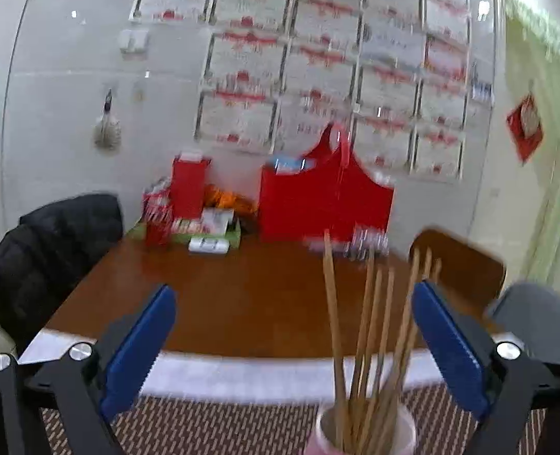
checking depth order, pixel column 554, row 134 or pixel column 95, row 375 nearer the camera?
Pixel column 95, row 375
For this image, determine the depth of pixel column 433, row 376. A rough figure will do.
~405 millimetres
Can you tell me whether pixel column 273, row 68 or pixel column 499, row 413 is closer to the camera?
Pixel column 499, row 413
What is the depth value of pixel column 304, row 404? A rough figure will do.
~351 millimetres
